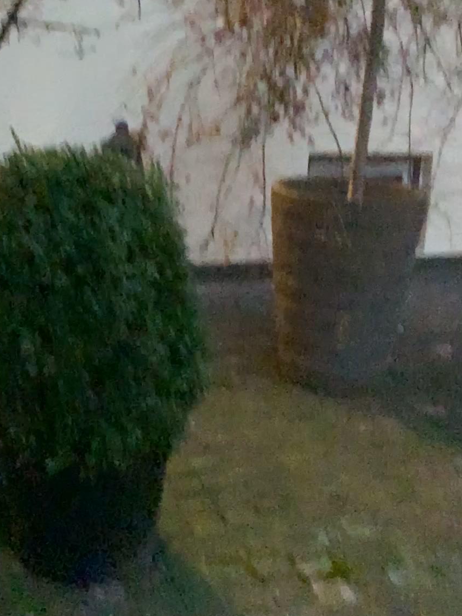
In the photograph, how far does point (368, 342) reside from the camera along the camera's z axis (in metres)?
3.20

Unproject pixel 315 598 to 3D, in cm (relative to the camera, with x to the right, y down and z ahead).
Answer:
(20, 71, 219)

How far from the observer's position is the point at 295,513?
244 cm

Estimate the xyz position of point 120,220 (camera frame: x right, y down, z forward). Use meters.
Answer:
(-0.24, -0.19, 1.83)

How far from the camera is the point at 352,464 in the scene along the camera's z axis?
267 centimetres

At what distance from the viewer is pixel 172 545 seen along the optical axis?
2.20m

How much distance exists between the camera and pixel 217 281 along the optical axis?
13.9ft

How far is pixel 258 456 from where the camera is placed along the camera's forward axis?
2.66m

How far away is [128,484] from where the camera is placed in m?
2.09

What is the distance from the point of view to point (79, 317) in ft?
5.95

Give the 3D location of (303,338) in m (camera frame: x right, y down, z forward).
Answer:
(0.27, 0.11, 3.22)

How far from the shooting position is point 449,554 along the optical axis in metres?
2.25
